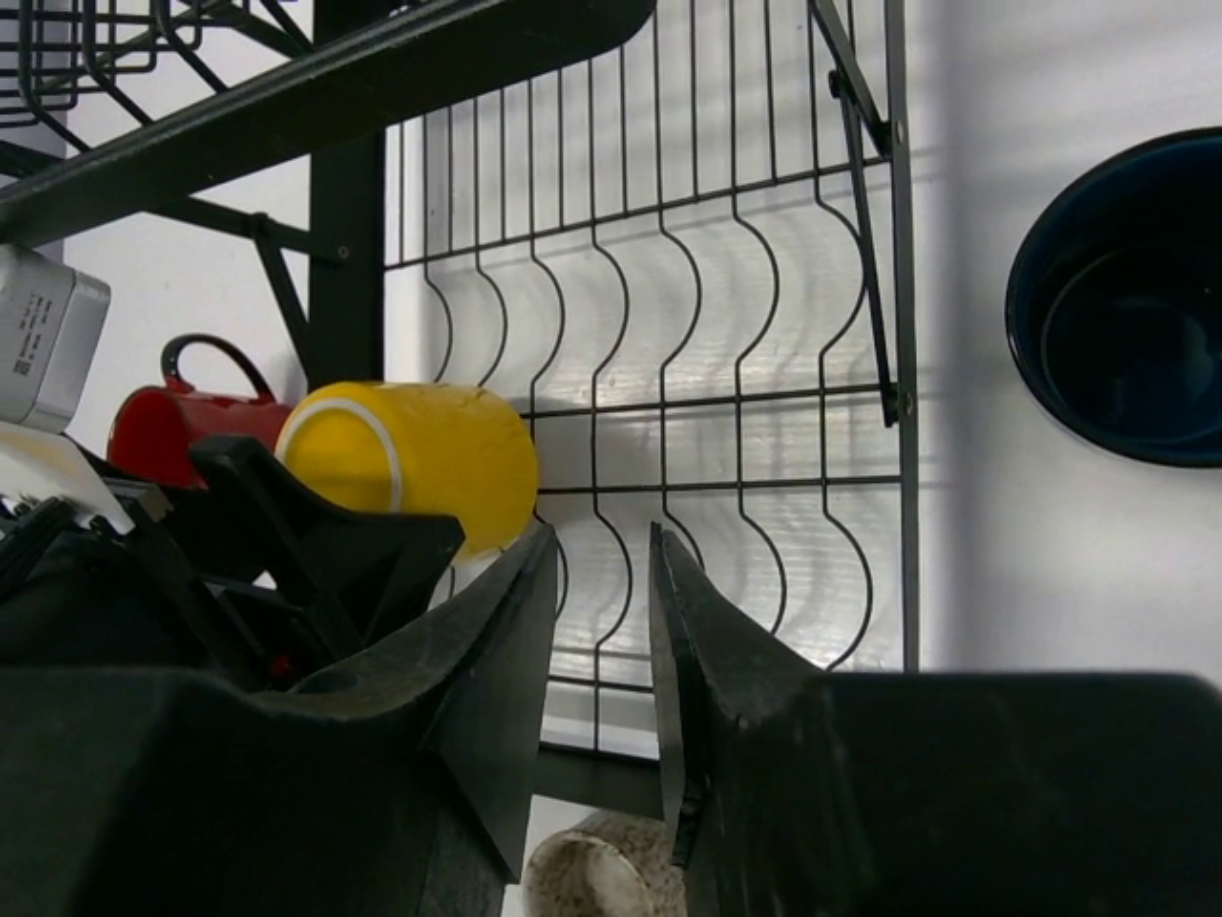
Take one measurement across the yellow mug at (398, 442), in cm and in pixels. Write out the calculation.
Actual span ≈ 10.9 cm
Edges: (301, 403), (535, 497)
Span in the image = sqrt((535 - 301)^2 + (497 - 403)^2) = 252 px
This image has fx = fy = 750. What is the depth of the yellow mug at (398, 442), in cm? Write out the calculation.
Depth = focal length * actual span / span in the image = 750 * 10.9 / 252 = 32.4 cm
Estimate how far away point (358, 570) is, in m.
0.249
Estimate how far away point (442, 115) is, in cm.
43.0
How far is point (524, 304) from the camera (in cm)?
40.0
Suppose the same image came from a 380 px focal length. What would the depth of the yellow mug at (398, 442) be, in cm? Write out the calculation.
Depth = focal length * actual span / span in the image = 380 * 10.9 / 252 = 16.4 cm
